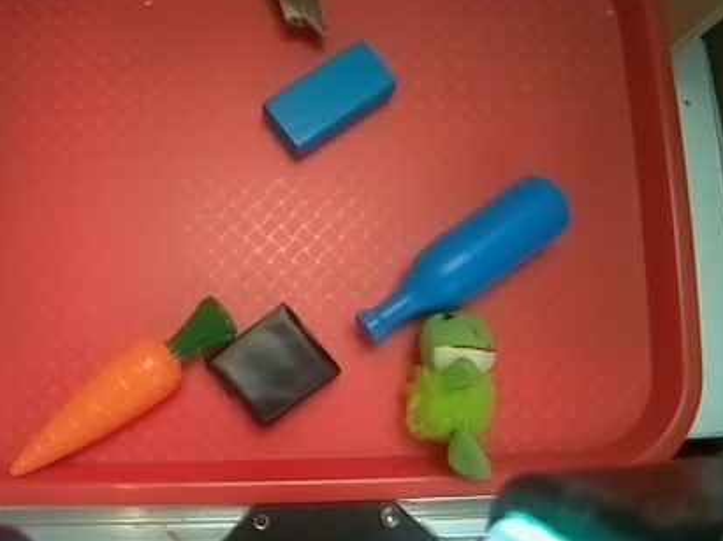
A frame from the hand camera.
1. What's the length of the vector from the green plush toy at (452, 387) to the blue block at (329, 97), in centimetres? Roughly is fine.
about 15 cm
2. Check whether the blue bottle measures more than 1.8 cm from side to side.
yes
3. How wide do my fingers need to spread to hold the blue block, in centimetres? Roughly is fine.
about 3 cm
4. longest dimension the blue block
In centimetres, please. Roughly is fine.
about 6 cm
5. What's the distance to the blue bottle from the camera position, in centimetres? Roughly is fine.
about 26 cm
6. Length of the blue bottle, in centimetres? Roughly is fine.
about 11 cm
